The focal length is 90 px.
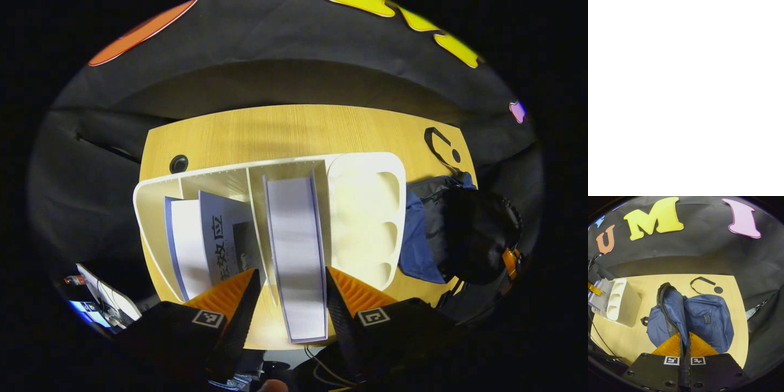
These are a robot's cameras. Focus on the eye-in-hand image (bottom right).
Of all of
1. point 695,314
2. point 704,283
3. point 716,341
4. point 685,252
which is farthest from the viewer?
point 704,283

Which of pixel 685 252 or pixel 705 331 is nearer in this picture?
pixel 705 331

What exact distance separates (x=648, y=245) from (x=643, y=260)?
13.0 cm

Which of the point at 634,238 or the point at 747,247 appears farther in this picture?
the point at 634,238

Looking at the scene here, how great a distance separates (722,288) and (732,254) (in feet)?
0.80

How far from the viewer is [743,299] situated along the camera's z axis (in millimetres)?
660

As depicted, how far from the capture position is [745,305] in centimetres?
71.1

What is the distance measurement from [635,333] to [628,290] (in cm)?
26.3

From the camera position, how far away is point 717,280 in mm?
541

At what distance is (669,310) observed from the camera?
14.4cm

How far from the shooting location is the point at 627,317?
1.164ft

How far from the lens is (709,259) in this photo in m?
0.45

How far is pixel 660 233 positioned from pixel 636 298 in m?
0.44

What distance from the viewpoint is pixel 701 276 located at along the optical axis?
0.57 meters

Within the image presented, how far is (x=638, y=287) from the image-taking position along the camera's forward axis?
1.884 ft

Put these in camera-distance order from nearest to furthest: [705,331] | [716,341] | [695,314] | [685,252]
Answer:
[716,341] < [705,331] < [695,314] < [685,252]

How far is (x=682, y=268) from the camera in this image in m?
0.55

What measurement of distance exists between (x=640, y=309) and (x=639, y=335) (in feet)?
0.57

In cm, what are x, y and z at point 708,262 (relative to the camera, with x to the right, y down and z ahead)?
(13.3, -21.2, 47.2)

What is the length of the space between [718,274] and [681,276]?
0.26 metres

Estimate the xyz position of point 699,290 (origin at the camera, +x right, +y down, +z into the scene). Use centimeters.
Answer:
(8.1, -2.7, 51.1)

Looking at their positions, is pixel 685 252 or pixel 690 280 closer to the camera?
pixel 685 252

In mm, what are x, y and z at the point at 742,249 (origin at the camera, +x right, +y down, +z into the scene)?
(292, -267, 326)
